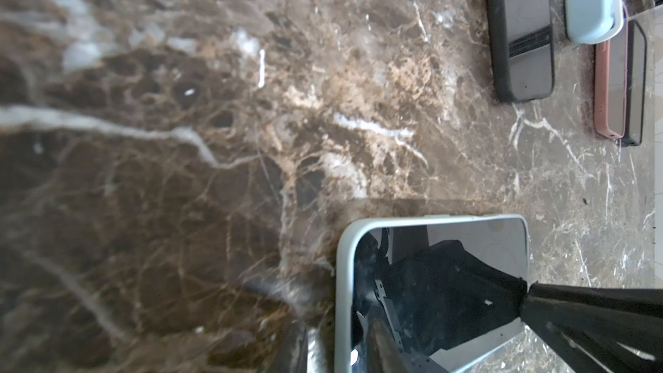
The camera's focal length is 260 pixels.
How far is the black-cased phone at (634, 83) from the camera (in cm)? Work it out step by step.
Actual size ≈ 15.6 cm
Edge pixels: (630, 145), (639, 24)
Size in the image = √((639 - 630)² + (145 - 24)²) = 121 px
Distance from the camera = focal length × actual size / size in the image = 260 × 15.6 / 121 = 33.5 cm
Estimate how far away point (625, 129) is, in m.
0.327
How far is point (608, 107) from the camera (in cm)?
28.4
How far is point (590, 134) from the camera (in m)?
0.280
